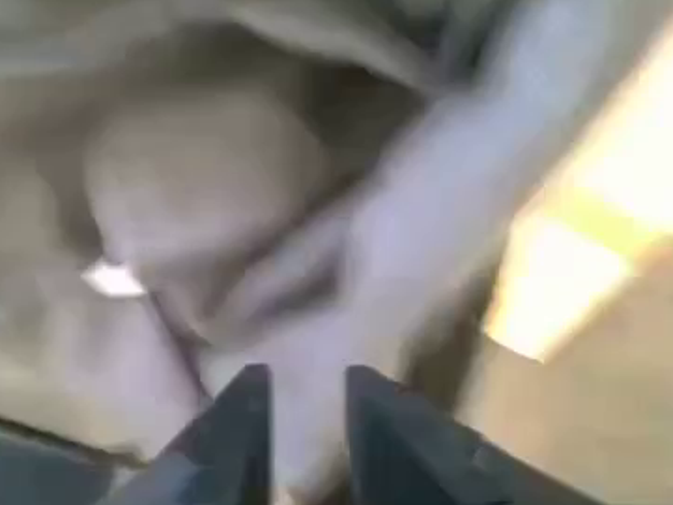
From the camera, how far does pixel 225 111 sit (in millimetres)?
232

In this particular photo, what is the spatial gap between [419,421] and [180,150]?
0.180 metres

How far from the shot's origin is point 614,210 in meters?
0.407

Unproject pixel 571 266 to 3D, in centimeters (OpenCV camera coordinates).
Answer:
(15.5, 1.0, 43.2)

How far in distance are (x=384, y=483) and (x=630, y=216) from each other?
37.6 cm

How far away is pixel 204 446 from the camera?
7.0 centimetres

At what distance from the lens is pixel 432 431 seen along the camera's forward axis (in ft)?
0.258

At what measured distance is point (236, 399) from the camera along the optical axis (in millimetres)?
86

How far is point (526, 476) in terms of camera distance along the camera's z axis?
6.8 centimetres

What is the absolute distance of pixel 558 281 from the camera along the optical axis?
440mm

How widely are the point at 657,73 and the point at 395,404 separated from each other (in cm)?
33.0

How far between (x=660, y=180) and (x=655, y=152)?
2.1 centimetres

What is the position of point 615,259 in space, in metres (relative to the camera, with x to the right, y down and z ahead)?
(0.183, 0.005, 0.432)

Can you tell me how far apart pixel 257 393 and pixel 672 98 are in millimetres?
351

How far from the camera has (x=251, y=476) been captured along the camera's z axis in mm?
67

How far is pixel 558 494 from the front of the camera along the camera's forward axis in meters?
0.065

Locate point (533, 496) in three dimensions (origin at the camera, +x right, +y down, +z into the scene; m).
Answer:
(0.020, 0.025, 0.063)

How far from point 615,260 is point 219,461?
417 millimetres
